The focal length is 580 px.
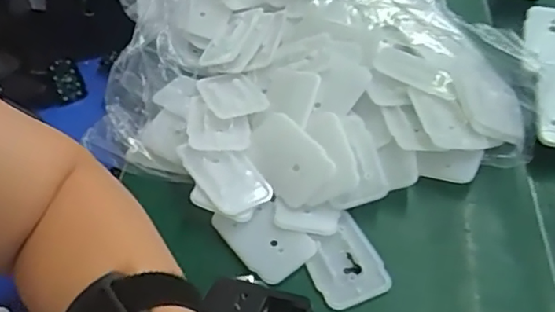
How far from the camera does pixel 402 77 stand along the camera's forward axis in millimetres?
448

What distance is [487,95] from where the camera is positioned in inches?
16.59

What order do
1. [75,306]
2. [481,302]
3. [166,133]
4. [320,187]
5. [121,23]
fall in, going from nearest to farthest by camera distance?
[75,306]
[481,302]
[320,187]
[166,133]
[121,23]

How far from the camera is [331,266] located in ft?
1.237

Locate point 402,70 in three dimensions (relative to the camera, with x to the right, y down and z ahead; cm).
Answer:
(9.8, -6.8, 45.8)

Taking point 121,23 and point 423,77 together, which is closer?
point 423,77

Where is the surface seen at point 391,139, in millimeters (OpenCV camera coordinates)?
(82, -12, 422)

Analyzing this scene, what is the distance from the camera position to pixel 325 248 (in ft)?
1.257

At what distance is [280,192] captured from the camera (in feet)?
1.341

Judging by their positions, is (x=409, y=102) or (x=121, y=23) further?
(x=121, y=23)

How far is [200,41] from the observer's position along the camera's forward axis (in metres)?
0.502

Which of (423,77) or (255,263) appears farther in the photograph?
(423,77)

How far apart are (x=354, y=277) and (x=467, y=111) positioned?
149 mm

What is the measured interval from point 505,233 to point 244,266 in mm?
171

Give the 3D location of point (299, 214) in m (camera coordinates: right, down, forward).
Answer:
(0.015, 0.039, 0.395)

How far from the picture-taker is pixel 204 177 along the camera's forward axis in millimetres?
400

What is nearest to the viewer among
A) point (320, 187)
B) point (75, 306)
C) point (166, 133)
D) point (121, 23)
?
point (75, 306)

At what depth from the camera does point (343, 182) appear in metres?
0.395

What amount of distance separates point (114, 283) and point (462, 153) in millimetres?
257

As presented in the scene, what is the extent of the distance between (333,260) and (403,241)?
4.9 cm

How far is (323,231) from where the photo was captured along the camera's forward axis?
15.36 inches

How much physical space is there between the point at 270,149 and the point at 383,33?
0.147 metres

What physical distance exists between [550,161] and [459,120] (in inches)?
2.90
